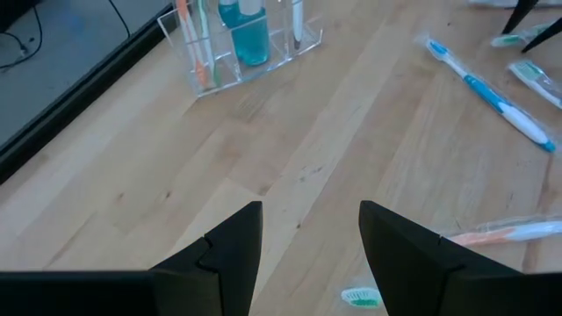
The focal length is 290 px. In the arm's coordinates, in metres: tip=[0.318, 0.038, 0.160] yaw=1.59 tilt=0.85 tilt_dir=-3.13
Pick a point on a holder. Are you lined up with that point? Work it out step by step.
Holder: at (217, 70)
Spot straight below the gripper: (294, 270)
Offset right in the picture ~ -0.086 m
Offset up in the picture ~ 0.212 m
Picture right, in the arm's axes = (cos(yaw), sin(yaw)) = (cos(1.59), sin(1.59)) = (-0.019, 1.000)
Picture up, in the arm's axes = (-sin(yaw), cos(yaw)) = (-1.000, -0.019)
Move = offset right * picture right + offset up * picture up = -0.086 * (-0.019, 1.000) + 0.212 * (-1.000, -0.019) = (-0.210, -0.090) m
New position = tip + move = (0.318, 0.038) + (-0.210, -0.090) = (0.108, -0.052) m
Length of the move = sqrt((-0.210)**2 + (-0.090)**2) = 0.228 m
Lined up (within 0.02 m)? 0.228 >= 0.02, so no
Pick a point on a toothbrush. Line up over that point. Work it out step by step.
Toothbrush: at (504, 108)
Spot straight below the gripper: (294, 270)
Offset right in the picture ~ 0.234 m
Offset up in the picture ~ 0.166 m
Picture right, in the arm's axes = (cos(yaw), sin(yaw)) = (cos(1.59), sin(1.59)) = (-0.019, 1.000)
Picture up, in the arm's axes = (-sin(yaw), cos(yaw)) = (-1.000, -0.019)
Move = offset right * picture right + offset up * picture up = 0.234 * (-0.019, 1.000) + 0.166 * (-1.000, -0.019) = (-0.170, 0.231) m
New position = tip + move = (0.318, 0.038) + (-0.170, 0.231) = (0.148, 0.269) m
Length of the move = sqrt((-0.170)**2 + 0.231**2) = 0.287 m
Lined up to begin with (within 0.02 m)? 0.287 >= 0.02, so no
